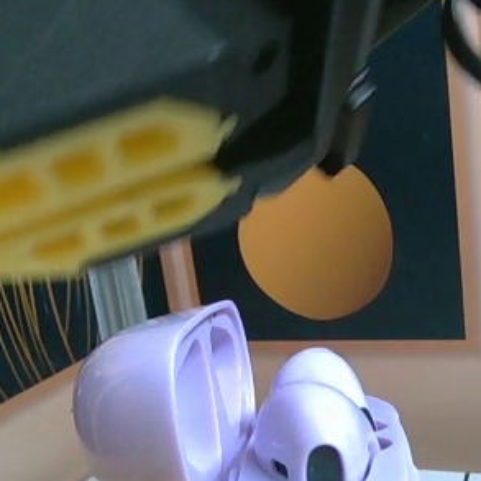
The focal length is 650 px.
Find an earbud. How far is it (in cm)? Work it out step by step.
Location: (312, 442)
Opposite edges: (260, 411), (368, 465)
Apparent size = sqrt((368 - 260)**2 + (465 - 411)**2) = 121 px
Physical size ~ 1.2 cm
Distance = focal length * physical size / apparent size = 650 * 1.2 / 121 = 6.4 cm
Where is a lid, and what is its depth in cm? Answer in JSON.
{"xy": [166, 389], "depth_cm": 6.5}
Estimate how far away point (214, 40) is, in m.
0.091
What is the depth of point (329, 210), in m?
0.693
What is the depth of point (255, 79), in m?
0.102
